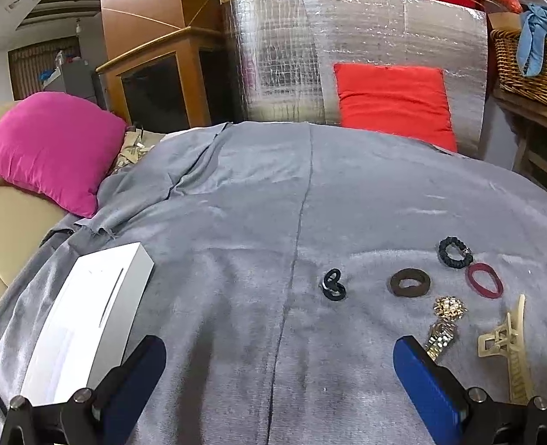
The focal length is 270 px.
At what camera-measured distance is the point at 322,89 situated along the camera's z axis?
3.077ft

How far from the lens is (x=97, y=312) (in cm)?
27.3

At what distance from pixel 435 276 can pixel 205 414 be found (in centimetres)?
29.0

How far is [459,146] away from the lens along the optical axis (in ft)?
2.836

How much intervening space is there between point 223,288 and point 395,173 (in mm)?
449

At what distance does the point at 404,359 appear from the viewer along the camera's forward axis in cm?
9.0

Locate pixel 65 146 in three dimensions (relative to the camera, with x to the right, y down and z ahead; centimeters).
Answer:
(-46.5, -19.3, 45.4)

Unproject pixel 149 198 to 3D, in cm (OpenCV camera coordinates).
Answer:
(-27.2, -6.1, 54.7)

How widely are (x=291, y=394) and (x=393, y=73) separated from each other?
0.987m

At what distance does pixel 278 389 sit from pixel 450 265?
0.253 meters

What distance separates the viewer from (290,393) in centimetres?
18.9

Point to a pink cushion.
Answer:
(47, 149)

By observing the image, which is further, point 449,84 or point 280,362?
point 449,84

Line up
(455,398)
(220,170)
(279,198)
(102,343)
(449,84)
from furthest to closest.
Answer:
(449,84) > (220,170) > (279,198) > (102,343) > (455,398)

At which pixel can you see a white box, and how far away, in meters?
(90,319), 0.273 meters

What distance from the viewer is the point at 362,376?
19.3 centimetres

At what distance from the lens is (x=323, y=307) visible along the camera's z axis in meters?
0.271

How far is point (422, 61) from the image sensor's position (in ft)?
2.461

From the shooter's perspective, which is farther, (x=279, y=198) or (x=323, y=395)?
(x=279, y=198)
